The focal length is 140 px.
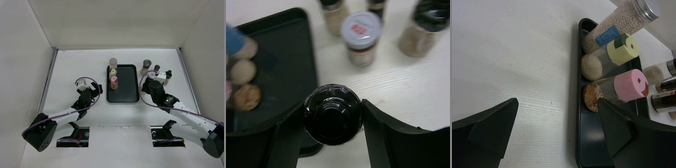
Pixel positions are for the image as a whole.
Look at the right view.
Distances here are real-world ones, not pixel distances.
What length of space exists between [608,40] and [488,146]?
27.0 cm

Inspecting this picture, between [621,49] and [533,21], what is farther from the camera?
[533,21]

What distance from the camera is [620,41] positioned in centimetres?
22.4

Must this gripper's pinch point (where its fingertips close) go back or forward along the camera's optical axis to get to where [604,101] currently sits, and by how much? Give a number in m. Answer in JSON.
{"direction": "back", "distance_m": 0.021}

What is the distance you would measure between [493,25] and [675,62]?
46.4cm

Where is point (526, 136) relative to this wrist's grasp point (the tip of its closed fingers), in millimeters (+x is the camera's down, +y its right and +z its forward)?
(59, -48, 54)

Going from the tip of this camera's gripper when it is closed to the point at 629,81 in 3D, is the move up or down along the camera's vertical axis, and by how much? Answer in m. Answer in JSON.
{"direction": "up", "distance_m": 0.024}

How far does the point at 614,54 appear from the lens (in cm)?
23.4

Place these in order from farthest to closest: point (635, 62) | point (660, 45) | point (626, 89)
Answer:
1. point (660, 45)
2. point (635, 62)
3. point (626, 89)

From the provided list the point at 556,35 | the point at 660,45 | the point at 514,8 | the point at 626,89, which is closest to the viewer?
the point at 626,89

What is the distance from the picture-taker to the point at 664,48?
0.667 meters

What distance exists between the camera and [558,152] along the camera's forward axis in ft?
0.729

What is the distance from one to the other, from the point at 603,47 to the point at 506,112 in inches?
8.28

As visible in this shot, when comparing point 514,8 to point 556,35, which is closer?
point 514,8

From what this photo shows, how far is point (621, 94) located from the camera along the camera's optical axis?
0.217m

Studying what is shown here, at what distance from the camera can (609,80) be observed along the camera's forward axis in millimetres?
239

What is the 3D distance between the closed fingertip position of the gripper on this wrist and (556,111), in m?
0.098

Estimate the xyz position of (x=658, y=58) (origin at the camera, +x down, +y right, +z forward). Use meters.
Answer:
(-0.120, 0.416, 0.579)

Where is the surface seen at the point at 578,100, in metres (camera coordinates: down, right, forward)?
(0.027, 0.031, 0.251)

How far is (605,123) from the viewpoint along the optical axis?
0.405 ft

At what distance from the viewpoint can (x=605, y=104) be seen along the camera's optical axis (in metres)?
0.123

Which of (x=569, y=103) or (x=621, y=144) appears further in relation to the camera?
(x=569, y=103)

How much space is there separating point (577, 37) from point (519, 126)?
0.245m

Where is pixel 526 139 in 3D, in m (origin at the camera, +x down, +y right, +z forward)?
(0.080, -0.052, 0.202)

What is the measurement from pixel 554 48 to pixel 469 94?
0.174 m

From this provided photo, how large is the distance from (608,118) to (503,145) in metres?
0.093

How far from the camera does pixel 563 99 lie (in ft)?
0.847
